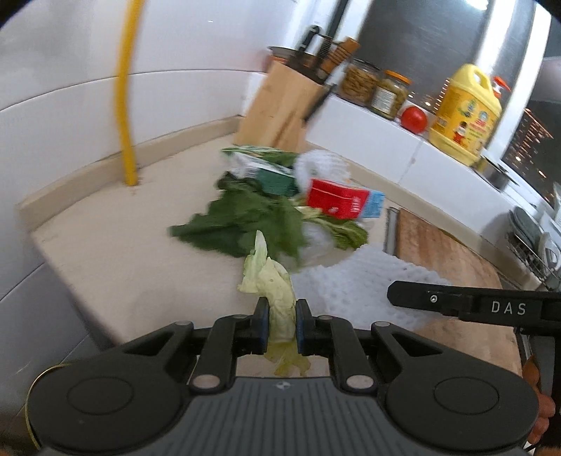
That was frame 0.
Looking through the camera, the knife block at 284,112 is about 18.7 inches away.
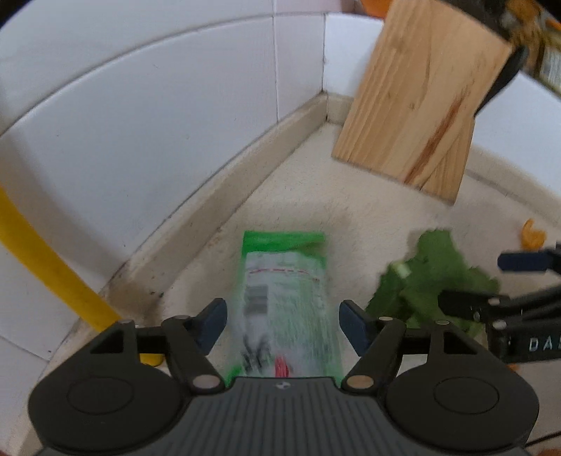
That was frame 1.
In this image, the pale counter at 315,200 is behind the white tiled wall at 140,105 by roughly 5.0 inches.
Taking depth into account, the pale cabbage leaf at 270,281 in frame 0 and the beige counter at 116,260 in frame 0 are 7.9 inches apart.
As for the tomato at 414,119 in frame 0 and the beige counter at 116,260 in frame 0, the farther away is the tomato.
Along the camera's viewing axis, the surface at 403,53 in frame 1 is 6.4 inches out.
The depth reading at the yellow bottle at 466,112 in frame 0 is 15.8 inches.
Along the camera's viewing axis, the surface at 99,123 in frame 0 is 10.8 inches out.
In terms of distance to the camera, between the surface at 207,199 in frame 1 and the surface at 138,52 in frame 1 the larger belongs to the surface at 207,199 in frame 1.
